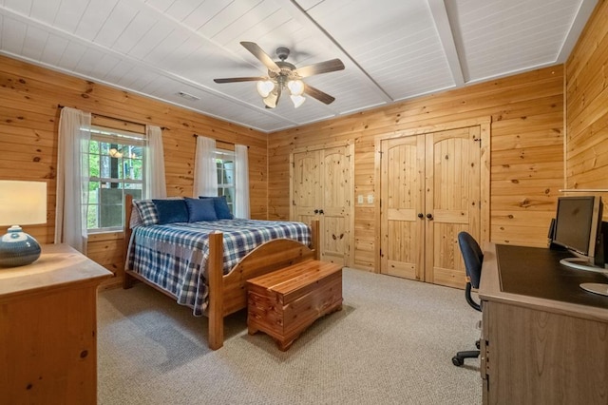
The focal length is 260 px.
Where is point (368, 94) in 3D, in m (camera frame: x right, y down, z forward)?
(0.88, -1.48, 3.53)

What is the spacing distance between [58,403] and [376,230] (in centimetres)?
365

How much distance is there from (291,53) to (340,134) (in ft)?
6.80

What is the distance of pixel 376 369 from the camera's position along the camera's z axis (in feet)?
5.73

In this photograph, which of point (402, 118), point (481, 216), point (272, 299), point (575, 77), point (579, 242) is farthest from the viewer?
point (402, 118)

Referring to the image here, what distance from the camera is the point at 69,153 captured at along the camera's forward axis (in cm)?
291

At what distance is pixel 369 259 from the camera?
409 cm

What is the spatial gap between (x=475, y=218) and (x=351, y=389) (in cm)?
263

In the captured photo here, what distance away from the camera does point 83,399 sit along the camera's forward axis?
1161 mm

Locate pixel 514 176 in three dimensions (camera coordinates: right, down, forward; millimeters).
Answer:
(2433, -302, 2977)

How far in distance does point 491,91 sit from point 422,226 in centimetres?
184

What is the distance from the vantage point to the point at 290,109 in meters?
4.15

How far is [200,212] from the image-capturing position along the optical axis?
141 inches

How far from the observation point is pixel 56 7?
1.94 m

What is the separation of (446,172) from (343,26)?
2274mm

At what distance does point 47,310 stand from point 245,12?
7.21 ft

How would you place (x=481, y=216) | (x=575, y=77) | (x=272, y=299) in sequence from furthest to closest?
1. (x=481, y=216)
2. (x=575, y=77)
3. (x=272, y=299)

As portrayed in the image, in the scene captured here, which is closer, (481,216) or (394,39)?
(394,39)

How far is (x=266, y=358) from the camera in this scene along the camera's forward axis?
186 cm

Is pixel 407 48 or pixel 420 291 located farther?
pixel 420 291

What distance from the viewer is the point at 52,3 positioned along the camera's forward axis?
1.90 m

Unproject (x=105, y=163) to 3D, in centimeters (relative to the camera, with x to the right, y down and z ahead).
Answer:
(-259, -52, 337)
